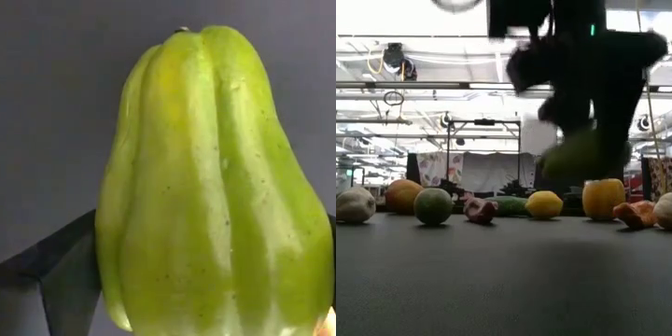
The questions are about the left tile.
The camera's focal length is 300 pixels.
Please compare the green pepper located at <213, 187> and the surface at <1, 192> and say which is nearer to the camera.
the green pepper located at <213, 187>

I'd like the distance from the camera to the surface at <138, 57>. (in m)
0.154 m

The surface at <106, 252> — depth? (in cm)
8.4 cm

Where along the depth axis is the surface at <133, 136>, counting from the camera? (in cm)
8.3 cm

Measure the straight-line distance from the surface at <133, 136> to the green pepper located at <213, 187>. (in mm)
26 mm

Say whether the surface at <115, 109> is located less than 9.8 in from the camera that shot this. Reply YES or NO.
YES

